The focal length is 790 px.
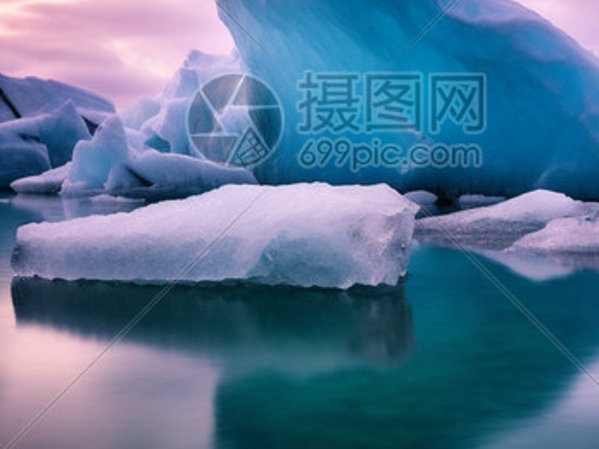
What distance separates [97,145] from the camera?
14.1 m

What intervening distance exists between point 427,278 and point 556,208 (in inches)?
119

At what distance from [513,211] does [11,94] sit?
18827 mm

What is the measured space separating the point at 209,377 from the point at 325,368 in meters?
0.38

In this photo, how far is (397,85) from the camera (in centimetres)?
1074

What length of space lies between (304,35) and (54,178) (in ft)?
24.6

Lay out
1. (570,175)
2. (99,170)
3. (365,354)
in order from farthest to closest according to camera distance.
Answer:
(99,170)
(570,175)
(365,354)

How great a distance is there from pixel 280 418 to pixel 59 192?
14.8 m

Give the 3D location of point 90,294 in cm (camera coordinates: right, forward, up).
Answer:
(-107, 420, -34)

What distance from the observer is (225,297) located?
408cm

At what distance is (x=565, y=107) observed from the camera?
9.06 m

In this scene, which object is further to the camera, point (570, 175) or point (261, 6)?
point (261, 6)

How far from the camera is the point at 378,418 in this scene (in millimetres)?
2157

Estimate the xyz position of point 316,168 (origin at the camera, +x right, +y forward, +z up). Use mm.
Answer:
(291, 12887, 935)

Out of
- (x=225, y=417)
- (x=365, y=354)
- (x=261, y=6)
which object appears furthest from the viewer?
(x=261, y=6)

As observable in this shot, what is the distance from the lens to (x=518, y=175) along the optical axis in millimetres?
10575

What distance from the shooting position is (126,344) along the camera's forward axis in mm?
3072

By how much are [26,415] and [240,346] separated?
93cm

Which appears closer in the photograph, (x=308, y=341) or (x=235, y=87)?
(x=308, y=341)

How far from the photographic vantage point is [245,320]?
11.6ft

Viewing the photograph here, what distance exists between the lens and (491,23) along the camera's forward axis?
28.3 feet

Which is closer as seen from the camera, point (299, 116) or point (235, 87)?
point (299, 116)

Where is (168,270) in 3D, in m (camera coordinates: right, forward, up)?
(-0.68, 4.21, -0.22)
